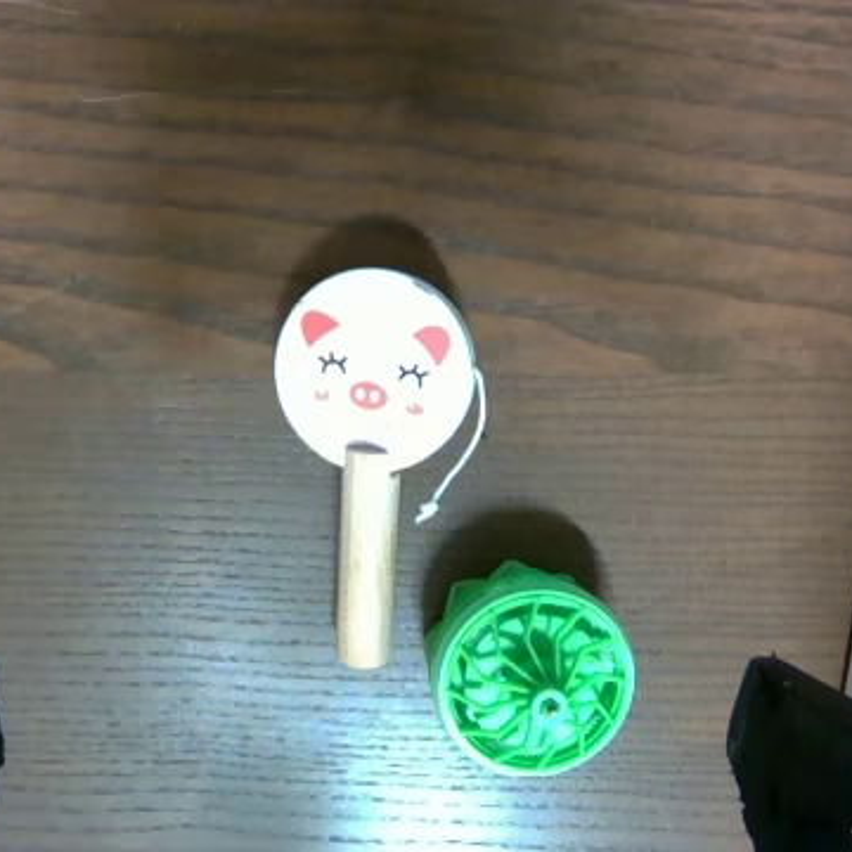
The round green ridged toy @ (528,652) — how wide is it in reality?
51mm
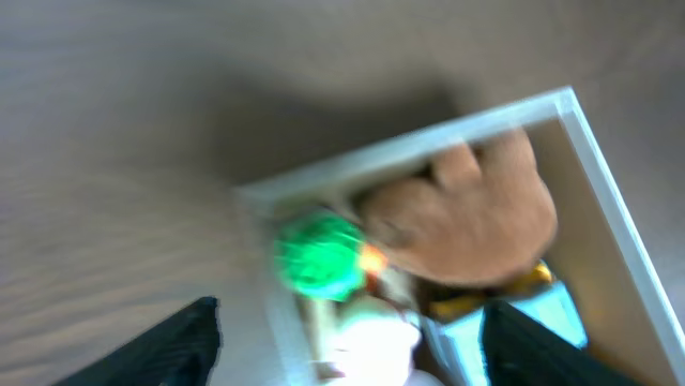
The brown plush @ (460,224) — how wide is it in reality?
104mm
